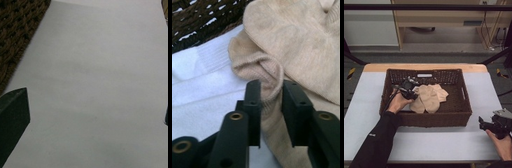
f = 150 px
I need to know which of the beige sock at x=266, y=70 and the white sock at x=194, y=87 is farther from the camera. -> the white sock
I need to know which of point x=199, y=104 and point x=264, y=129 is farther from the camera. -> point x=199, y=104
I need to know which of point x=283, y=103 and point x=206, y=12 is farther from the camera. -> point x=206, y=12
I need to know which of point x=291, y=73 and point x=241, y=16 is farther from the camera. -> point x=241, y=16
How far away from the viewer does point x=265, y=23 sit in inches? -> 4.6 in
